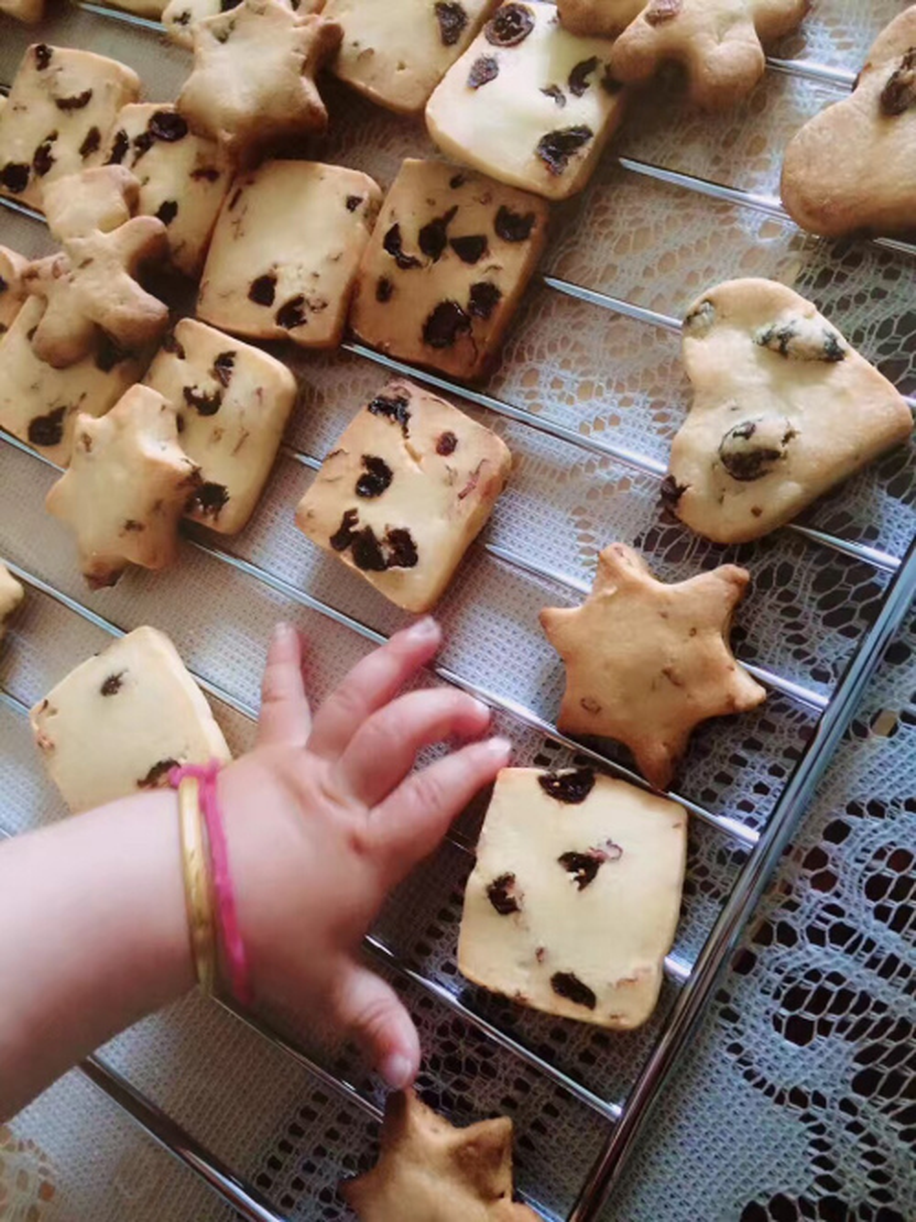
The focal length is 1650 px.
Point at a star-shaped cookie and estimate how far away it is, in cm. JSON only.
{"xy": [651, 658], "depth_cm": 33.2}
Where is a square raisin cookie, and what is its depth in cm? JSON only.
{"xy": [574, 894], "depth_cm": 32.9}
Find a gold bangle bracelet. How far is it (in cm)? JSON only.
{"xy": [196, 883], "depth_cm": 32.4}
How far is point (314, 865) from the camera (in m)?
0.330
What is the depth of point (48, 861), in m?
0.322
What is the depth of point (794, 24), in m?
0.351
